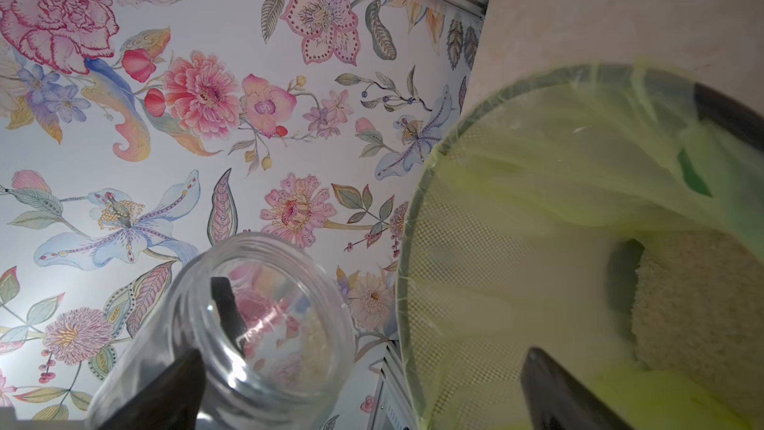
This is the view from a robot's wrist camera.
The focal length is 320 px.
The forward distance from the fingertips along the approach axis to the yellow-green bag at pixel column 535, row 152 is 14 cm.
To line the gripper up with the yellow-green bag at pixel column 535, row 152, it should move 12 cm to the right and 1 cm up.
